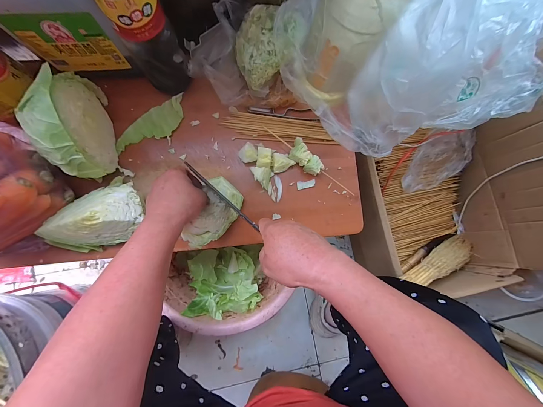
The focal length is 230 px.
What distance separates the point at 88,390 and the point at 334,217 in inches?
15.88

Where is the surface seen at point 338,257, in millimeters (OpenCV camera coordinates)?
(75, 60, 258)

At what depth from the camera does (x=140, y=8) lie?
0.284 m

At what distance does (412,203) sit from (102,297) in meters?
0.649

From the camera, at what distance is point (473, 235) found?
602 mm

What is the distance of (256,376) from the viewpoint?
654mm

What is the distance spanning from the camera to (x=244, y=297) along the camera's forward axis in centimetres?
56.2

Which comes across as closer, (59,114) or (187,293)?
(59,114)

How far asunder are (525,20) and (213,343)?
35.49 inches

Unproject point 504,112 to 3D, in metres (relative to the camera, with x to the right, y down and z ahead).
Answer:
(0.381, -0.149, 0.381)

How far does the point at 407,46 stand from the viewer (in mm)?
262

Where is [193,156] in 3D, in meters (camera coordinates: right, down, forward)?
(-0.151, -0.092, 0.451)

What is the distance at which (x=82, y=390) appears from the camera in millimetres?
178

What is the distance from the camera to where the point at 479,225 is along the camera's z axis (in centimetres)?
58.3

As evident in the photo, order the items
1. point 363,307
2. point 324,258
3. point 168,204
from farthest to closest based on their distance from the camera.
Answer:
point 168,204 → point 324,258 → point 363,307

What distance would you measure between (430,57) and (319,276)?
0.257m

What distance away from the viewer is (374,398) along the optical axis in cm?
31.1

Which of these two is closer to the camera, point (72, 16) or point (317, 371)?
point (72, 16)

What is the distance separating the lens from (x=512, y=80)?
372mm

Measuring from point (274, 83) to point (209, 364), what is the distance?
727 mm

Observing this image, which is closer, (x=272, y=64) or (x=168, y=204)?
(x=168, y=204)

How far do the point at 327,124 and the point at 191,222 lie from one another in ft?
0.980

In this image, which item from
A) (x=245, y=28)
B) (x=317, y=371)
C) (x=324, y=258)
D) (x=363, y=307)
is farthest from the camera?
(x=317, y=371)
